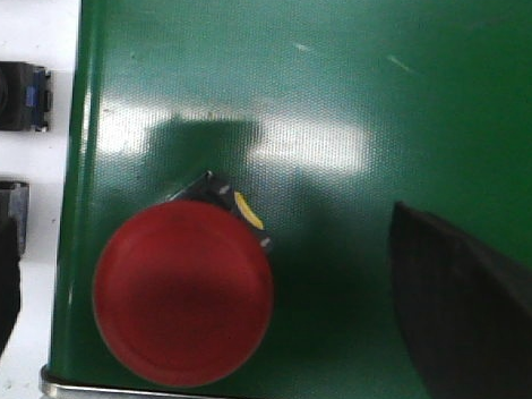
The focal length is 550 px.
How much is the width of the red button at (182, 287)? A rough figure will do.
4 centimetres.
In this picture, how far from the camera is the red button at (182, 287)? A rough figure will do.
12 centimetres.
